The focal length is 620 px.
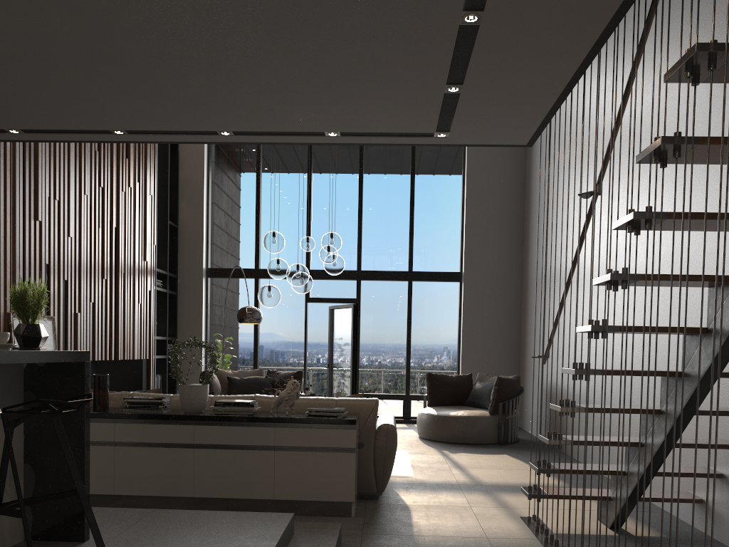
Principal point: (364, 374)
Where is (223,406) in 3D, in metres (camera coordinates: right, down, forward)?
(-1.03, 0.23, 4.52)

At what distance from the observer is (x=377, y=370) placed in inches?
414

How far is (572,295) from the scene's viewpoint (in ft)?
24.1

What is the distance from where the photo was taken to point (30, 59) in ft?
10.6

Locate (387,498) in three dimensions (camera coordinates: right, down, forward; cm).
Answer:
(19, 99, 499)

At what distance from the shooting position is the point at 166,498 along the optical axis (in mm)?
4470

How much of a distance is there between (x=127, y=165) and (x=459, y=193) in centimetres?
524

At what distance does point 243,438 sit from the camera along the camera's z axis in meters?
4.41

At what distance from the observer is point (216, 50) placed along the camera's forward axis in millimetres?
3083

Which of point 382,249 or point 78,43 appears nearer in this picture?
point 78,43

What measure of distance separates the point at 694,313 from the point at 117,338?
6.29m

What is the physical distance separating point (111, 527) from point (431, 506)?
7.86 ft

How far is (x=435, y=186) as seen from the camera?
10.4m

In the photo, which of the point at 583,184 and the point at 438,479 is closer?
the point at 438,479

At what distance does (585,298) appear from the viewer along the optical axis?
6.87 m

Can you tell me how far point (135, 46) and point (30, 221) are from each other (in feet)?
11.0

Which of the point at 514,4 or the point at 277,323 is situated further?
the point at 277,323

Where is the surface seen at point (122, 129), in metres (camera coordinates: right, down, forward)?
(-1.64, -1.67, 4.23)

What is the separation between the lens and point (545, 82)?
3.36m

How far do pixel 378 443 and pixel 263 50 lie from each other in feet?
9.22

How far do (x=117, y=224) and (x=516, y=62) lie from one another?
587 cm

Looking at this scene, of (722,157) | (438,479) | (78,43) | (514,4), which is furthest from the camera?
(438,479)

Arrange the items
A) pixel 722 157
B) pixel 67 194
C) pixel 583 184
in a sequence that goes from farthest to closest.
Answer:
pixel 583 184 > pixel 67 194 > pixel 722 157
